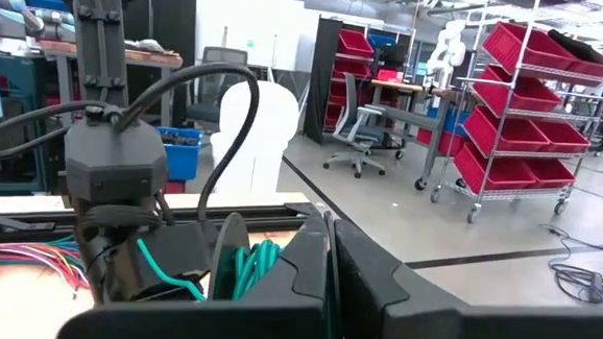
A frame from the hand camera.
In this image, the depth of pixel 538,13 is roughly 280.0 centimetres.
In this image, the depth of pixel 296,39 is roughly 468.5 centimetres.
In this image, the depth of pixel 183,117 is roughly 309.7 centimetres.
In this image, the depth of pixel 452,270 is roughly 202.5 centimetres.
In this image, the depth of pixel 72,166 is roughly 21.1 centimetres.
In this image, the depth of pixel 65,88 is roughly 196.4 centimetres.
